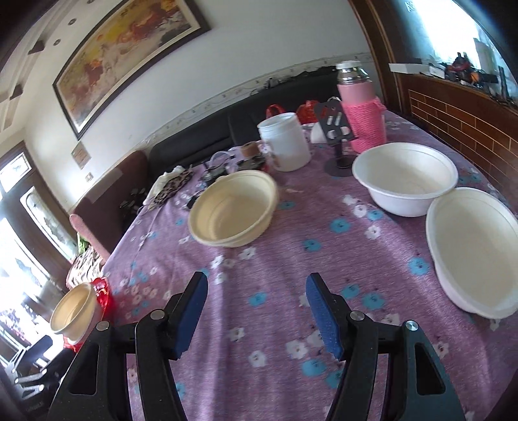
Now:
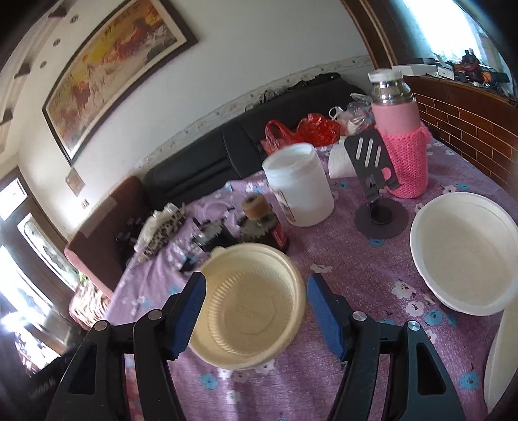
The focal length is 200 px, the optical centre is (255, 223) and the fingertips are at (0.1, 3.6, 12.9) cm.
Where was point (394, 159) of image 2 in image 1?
[353, 122]
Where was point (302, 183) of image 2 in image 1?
[285, 136]
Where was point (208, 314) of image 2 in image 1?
[208, 221]
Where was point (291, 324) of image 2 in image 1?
[266, 211]
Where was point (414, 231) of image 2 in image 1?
[359, 161]
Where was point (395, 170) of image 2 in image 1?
[353, 129]
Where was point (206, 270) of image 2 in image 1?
[210, 189]
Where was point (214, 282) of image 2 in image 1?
[215, 199]
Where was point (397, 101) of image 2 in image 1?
[355, 81]
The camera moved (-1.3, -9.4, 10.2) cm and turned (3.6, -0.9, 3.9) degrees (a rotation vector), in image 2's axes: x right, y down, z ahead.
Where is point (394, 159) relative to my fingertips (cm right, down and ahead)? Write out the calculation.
Match in image 1: (353, 122)
Lens distortion: too large to triangulate
Estimated depth ~ 21.1 cm
Right of the camera ~ 18.7 cm
Down from the camera ~ -8.7 cm
Offset = (right, down, depth) - fingertips = (18.7, -8.7, 21.1) - (0.1, 3.6, 12.9) = (18.6, -12.3, 8.2) cm
Would the fingertips close on that exact spot? no
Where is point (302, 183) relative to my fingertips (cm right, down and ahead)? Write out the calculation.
Match in image 1: (285, 136)
Lens distortion: too large to triangulate
Estimated depth ~ 26.1 cm
Right of the camera ~ 6.3 cm
Down from the camera ~ -5.4 cm
Offset = (right, down, depth) - fingertips = (6.3, -5.4, 26.1) - (0.1, 3.6, 12.9) = (6.2, -9.0, 13.2) cm
Would the fingertips close on that exact spot? no
